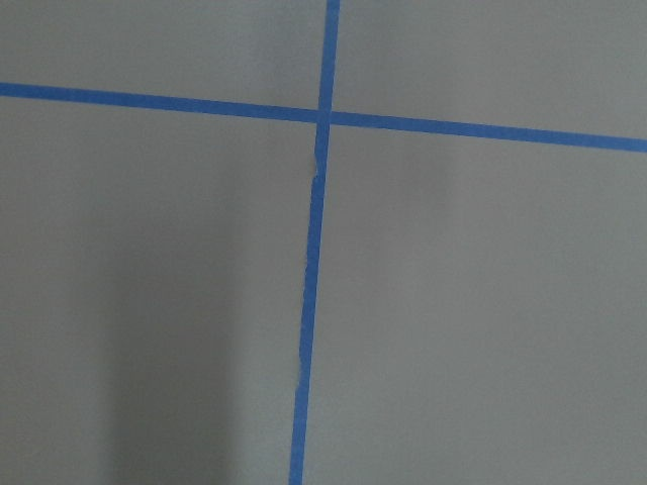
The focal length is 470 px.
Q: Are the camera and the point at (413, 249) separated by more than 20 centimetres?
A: yes
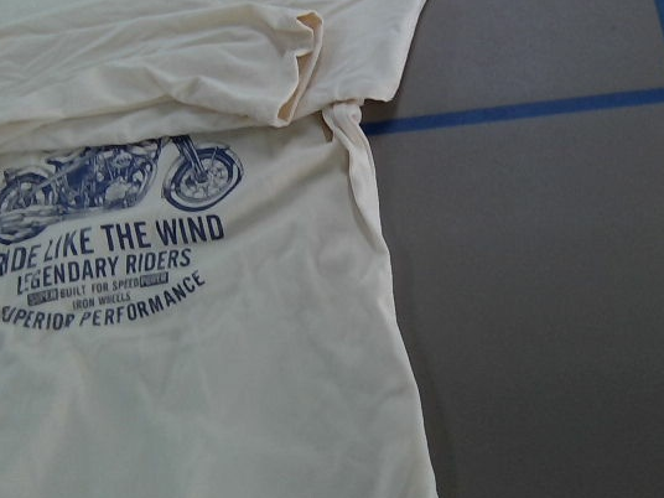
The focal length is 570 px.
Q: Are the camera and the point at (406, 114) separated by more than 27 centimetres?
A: yes
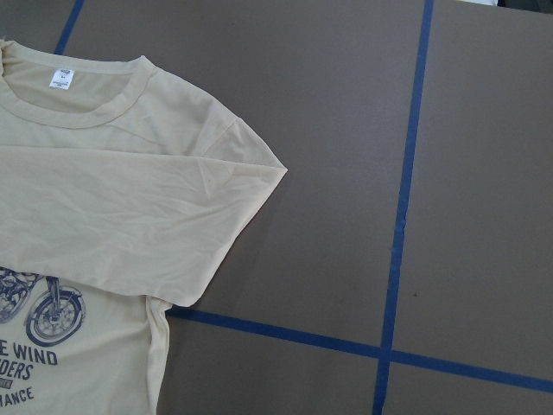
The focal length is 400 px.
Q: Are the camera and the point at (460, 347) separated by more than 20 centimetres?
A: yes
